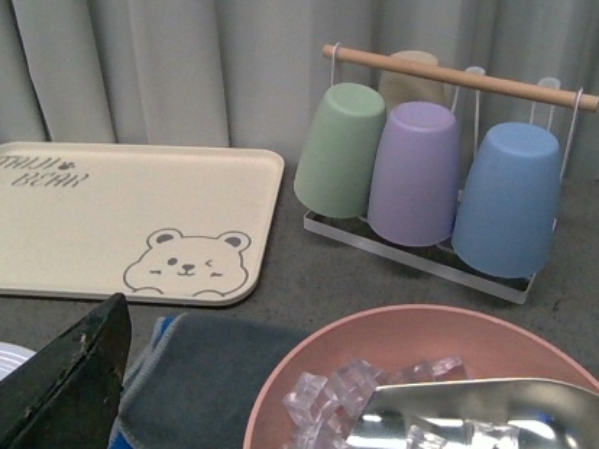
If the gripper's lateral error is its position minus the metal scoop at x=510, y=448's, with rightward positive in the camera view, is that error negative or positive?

Negative

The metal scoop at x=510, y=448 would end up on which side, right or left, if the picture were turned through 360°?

Right

